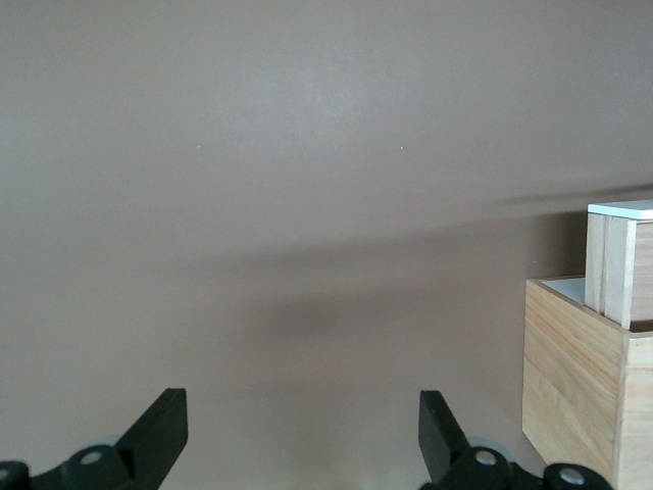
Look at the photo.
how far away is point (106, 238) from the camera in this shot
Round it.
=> 22 inches
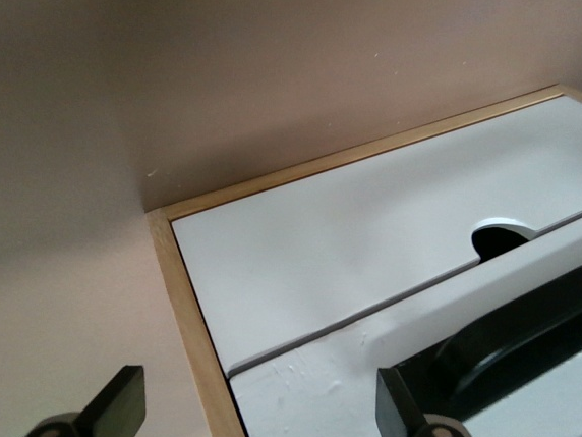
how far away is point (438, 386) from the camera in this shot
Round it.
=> 6 inches
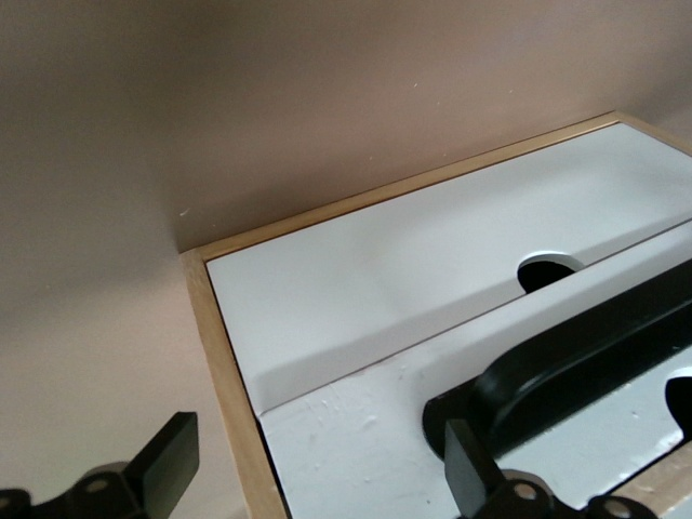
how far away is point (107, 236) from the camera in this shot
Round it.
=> 8 inches
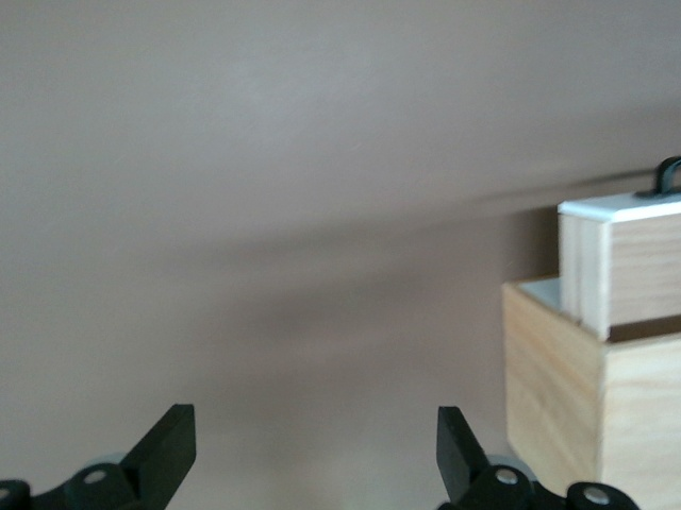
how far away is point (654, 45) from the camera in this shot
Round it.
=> 19 inches
